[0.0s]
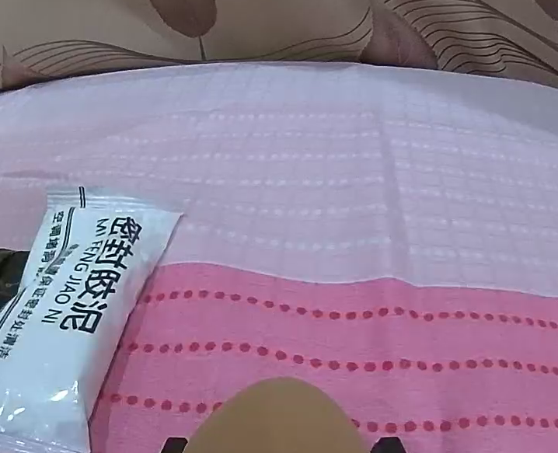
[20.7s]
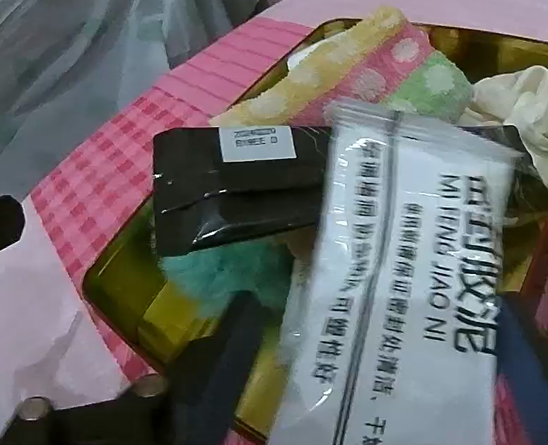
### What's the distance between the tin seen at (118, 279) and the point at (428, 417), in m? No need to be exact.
0.16 meters

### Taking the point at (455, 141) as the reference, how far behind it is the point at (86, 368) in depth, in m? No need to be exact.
0.10 meters

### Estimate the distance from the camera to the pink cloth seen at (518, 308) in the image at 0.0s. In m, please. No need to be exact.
0.15 meters

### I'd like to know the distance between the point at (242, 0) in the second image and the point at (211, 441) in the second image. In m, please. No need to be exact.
0.91 meters

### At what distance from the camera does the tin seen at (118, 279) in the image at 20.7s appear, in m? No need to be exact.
0.21 meters

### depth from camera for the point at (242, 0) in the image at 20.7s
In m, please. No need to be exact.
0.84 meters

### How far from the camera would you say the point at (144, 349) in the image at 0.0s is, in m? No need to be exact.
0.14 meters

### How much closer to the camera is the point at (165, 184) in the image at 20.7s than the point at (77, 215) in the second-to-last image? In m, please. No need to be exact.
0.04 meters

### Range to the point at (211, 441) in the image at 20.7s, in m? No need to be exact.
0.08 meters

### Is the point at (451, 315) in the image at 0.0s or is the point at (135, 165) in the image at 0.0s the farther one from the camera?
the point at (135, 165) in the image at 0.0s

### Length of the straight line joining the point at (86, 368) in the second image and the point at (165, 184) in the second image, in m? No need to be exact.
0.15 meters

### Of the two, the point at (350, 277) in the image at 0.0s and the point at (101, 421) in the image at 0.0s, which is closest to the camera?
the point at (101, 421) in the image at 0.0s

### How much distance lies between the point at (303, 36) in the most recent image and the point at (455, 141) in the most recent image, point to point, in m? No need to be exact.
0.29 meters

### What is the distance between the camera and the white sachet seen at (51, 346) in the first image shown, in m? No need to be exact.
0.13 meters

